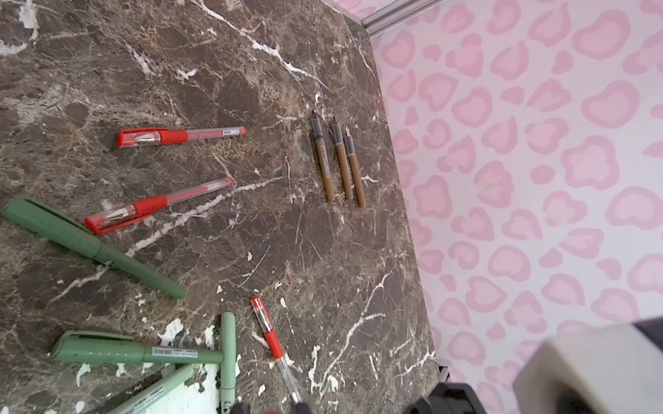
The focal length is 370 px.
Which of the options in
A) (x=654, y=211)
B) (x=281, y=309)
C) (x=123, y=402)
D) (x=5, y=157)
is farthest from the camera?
(x=654, y=211)

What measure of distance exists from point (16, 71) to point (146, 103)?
95 mm

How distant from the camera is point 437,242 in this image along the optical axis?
2.851 ft

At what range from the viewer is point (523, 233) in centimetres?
79.7

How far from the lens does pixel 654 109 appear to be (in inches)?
27.40

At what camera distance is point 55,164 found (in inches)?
8.54

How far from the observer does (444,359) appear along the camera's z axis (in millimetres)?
892

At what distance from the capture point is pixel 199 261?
12.20 inches

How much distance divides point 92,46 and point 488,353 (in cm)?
87.7

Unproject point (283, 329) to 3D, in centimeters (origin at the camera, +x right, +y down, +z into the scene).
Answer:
(-5.5, 12.4, 39.6)

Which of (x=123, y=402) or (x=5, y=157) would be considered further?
(x=123, y=402)

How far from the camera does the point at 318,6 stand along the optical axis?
61.9 centimetres

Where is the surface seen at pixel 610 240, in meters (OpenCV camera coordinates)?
(0.473, 0.055, 0.742)

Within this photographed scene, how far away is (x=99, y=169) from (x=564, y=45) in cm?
78.2

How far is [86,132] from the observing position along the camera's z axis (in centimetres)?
23.9

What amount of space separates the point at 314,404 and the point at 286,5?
490mm

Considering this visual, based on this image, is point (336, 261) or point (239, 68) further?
point (336, 261)

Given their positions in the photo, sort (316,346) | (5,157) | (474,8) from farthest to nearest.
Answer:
(474,8) > (316,346) > (5,157)

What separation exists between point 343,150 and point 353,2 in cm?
34.5

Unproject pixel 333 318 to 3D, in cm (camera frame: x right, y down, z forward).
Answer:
(-0.2, 13.6, 48.9)

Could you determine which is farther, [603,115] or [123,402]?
[603,115]

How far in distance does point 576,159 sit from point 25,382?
0.837 meters

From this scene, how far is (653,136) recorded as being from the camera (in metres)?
0.700
